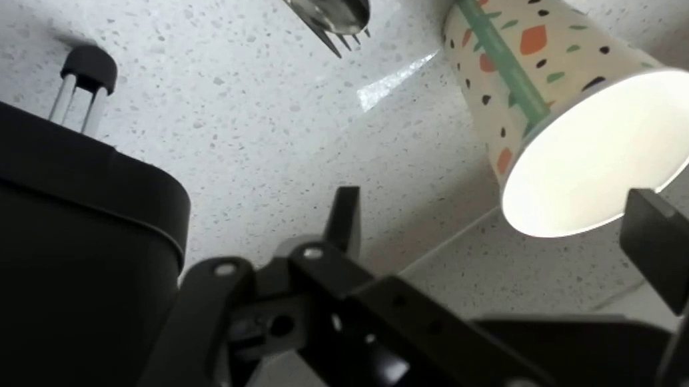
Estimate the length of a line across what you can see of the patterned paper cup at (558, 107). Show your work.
Actual span ~ 7.9 cm
Edges: (501, 207), (603, 30)
Apparent span = sqrt((603 - 501)**2 + (207 - 30)**2) = 204 px
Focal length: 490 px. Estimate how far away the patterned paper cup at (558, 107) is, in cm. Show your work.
Distance = focal length * actual span / apparent span = 490 * 7.9 / 204 = 19.0 cm
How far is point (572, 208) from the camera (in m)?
0.211
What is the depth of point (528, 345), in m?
0.086
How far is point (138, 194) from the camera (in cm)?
17.7
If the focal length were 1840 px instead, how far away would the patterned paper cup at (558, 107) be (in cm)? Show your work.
Distance = focal length * actual span / apparent span = 1840 * 7.9 / 204 = 71.3 cm
